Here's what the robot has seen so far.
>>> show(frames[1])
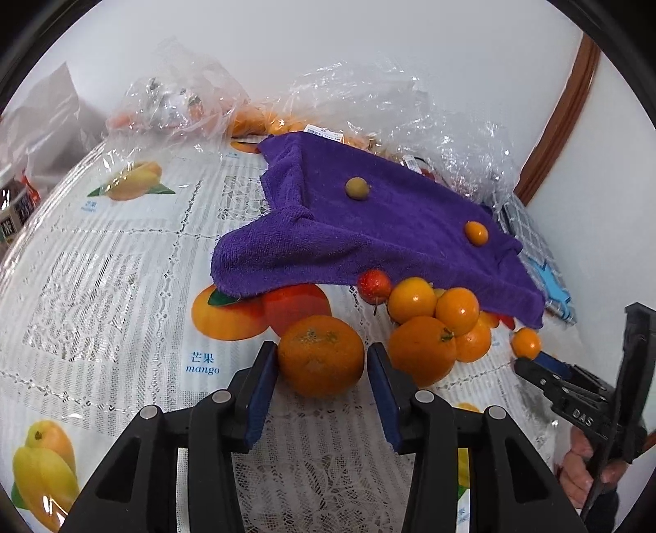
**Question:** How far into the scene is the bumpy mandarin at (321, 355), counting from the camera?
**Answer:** 101 mm

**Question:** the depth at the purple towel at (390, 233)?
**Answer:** 235 mm

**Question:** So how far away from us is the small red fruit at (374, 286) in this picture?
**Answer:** 162 mm

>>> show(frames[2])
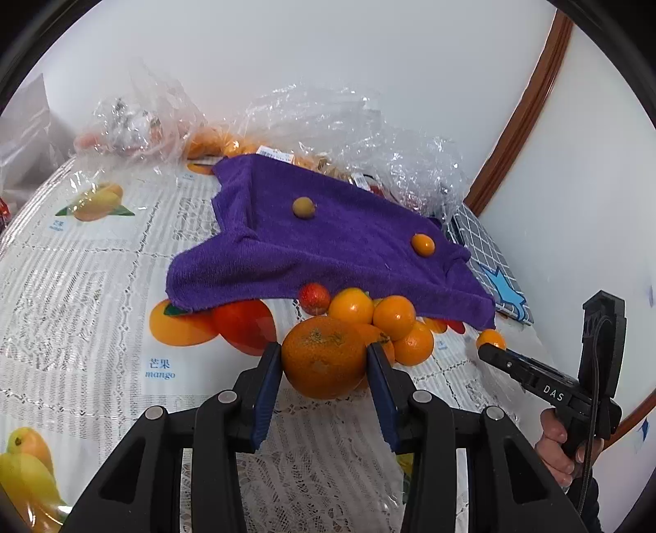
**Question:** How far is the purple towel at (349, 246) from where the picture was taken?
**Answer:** 279 mm

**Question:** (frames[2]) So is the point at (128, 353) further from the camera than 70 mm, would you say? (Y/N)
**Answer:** Y

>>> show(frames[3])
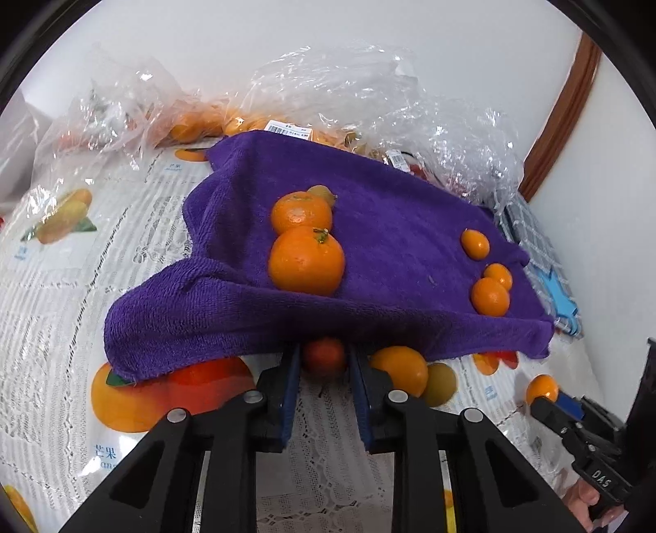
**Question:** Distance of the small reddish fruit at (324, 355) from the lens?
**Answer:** 110 mm

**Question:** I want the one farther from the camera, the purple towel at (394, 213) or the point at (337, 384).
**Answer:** the purple towel at (394, 213)

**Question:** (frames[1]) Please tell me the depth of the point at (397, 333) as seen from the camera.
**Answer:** 137 mm

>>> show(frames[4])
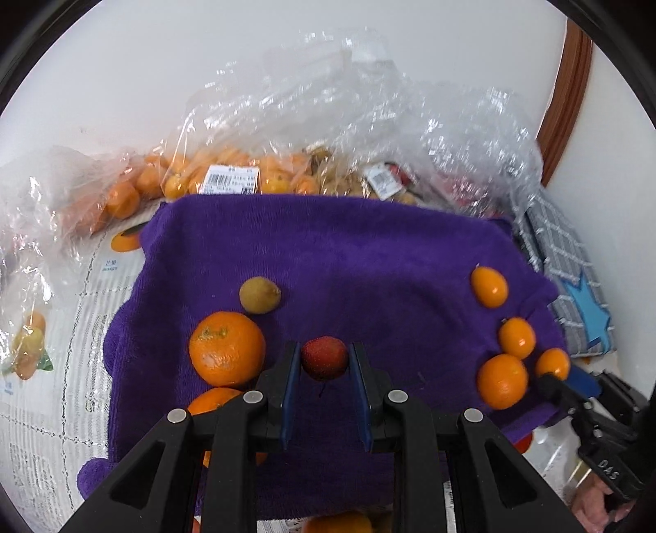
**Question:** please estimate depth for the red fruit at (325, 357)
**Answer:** 108 mm

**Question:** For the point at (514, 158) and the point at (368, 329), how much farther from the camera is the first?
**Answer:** 44 mm

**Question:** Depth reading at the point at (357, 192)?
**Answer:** 235 mm

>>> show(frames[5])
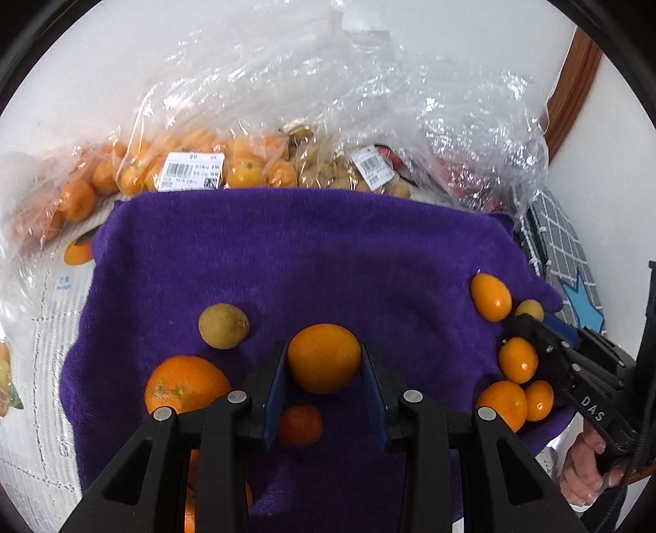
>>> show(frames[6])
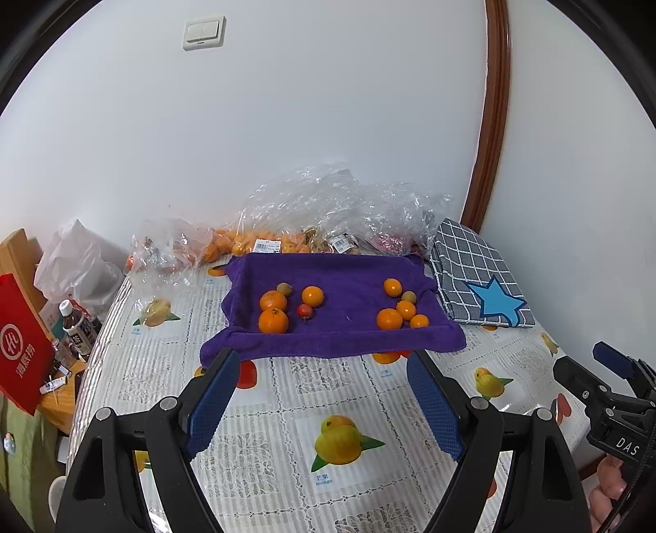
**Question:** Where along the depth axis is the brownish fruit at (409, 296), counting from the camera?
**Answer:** 423 mm

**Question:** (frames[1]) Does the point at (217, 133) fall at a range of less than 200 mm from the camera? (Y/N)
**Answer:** N

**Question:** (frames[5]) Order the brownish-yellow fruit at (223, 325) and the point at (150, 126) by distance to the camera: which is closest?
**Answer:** the brownish-yellow fruit at (223, 325)

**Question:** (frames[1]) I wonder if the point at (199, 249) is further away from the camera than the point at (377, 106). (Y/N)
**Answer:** N

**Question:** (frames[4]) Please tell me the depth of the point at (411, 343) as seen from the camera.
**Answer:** 163 mm

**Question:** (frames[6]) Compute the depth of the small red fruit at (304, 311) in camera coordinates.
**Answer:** 375 mm

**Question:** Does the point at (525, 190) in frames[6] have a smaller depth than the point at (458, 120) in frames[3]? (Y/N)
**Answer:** N

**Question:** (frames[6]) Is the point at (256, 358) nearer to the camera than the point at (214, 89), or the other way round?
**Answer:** the point at (256, 358)

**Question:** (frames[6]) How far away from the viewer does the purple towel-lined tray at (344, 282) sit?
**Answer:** 471 mm

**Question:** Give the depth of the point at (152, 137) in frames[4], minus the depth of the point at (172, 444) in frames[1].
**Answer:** 162 mm

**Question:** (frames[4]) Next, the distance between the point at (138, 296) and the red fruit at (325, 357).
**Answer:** 109 mm

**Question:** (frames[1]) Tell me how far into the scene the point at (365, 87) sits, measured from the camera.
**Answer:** 321 mm

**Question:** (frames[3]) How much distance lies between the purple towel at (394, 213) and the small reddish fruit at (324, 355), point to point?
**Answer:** 197 mm

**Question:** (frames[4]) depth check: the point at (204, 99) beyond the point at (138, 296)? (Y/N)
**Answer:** Y

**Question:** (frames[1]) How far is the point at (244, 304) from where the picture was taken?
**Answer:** 136 mm

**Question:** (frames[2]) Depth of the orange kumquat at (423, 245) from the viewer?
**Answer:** 347 mm

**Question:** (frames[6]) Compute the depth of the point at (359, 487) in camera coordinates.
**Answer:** 194 mm

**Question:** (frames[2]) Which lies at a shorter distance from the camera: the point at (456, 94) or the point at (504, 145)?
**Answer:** the point at (456, 94)

